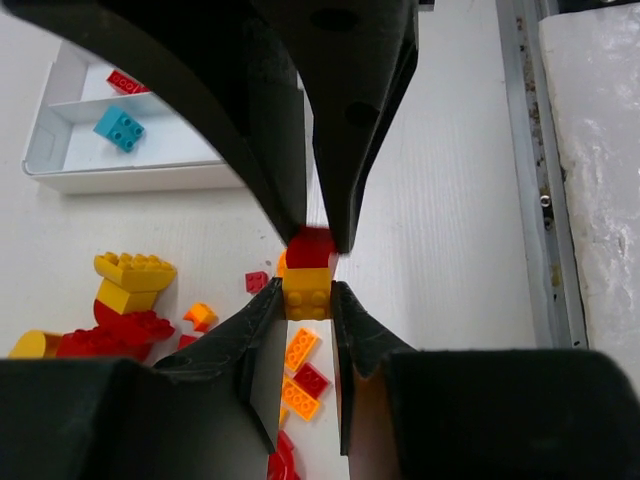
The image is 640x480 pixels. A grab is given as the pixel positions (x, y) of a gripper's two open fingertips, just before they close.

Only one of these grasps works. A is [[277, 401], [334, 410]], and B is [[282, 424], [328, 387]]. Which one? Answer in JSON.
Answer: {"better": "A", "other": "finger_hits_object"}

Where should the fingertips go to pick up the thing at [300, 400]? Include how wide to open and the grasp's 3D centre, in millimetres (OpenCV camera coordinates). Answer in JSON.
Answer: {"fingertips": [[280, 369], [341, 375]], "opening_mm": 49, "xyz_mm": [-10, 99, 303]}

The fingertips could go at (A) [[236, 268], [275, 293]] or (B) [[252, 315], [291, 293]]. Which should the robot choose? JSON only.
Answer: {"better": "A", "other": "misses"}

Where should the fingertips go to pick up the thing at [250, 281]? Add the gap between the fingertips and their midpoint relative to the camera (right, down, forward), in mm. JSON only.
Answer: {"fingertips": [[235, 305], [278, 258]], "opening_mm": 54, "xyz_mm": [-56, 31, 333]}

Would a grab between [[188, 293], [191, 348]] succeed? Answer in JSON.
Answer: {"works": false, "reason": "slips"}

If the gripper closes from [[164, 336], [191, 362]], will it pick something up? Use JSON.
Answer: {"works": false, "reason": "misses"}

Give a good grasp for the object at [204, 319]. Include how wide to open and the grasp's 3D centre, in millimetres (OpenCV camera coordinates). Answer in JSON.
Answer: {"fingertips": [[193, 299], [213, 333]], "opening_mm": 36, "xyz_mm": [-102, 60, 334]}

